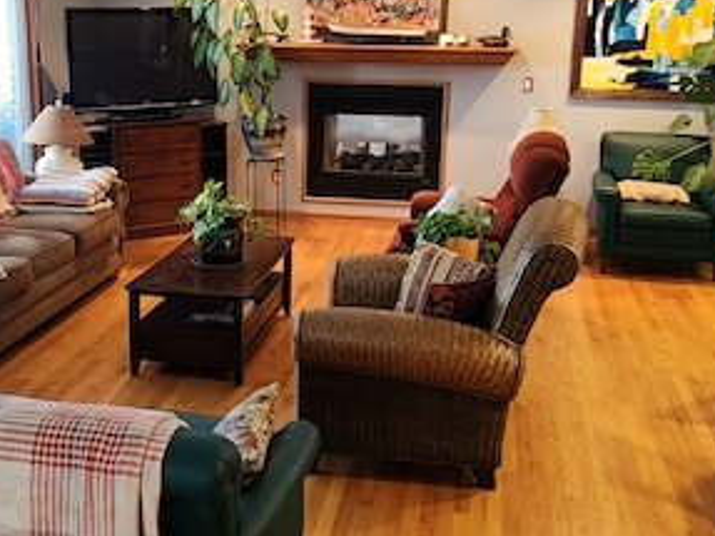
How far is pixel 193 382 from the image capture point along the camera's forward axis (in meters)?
4.00

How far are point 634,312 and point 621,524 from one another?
2315mm

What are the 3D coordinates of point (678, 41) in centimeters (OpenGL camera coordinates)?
(225, 161, -643)

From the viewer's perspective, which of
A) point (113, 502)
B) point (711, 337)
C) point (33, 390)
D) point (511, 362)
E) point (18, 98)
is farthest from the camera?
point (18, 98)

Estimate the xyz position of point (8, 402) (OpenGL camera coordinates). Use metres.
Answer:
(-0.76, -0.29, -1.88)

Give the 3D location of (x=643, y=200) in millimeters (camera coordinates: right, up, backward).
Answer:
(1815, 441, -5865)

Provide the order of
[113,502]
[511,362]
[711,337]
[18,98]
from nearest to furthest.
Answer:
[113,502] → [511,362] → [711,337] → [18,98]

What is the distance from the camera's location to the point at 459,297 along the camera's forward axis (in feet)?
10.6

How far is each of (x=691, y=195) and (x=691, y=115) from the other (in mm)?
936

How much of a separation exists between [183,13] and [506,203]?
326 cm

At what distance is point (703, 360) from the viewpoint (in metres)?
4.55

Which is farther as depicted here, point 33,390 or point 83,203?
point 83,203

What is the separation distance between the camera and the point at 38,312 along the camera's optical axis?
4.39 m

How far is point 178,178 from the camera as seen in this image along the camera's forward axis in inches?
256

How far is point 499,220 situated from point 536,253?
1.49 metres

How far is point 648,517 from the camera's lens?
3.15 m

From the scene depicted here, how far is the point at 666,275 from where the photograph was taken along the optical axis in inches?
235

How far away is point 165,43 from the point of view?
6457 mm

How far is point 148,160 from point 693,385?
390cm

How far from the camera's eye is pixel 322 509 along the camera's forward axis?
3073 mm

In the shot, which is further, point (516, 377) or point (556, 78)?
point (556, 78)

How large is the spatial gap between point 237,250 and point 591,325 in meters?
2.02

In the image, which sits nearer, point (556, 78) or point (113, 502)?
point (113, 502)
